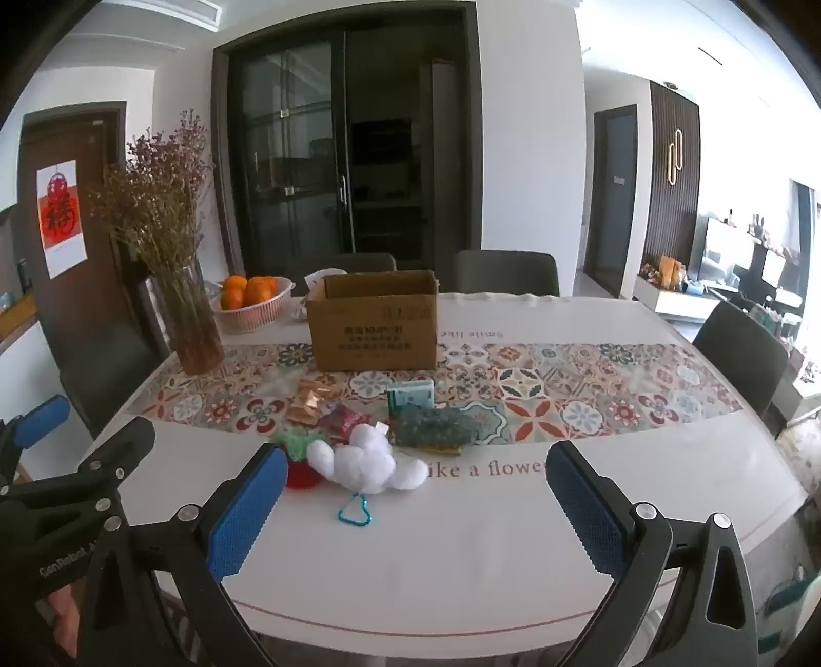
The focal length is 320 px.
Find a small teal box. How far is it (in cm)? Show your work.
Position in the image: (411, 398)
Edges: (387, 397), (433, 393)
Size in the image = √((433 - 387)² + (397 - 393)²) = 46 px
Physical size ≈ 7.2 cm
Depth = focal length × physical size / size in the image = 320 × 7.2 / 46 = 50.1 cm
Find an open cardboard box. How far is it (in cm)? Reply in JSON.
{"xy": [375, 321], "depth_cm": 55.2}
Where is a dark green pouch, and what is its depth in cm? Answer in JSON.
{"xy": [436, 426], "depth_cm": 44.2}
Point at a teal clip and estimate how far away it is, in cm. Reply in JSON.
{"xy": [355, 511], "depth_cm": 35.5}
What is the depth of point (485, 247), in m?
1.666
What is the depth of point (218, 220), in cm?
158.7
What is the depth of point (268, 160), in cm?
151.4
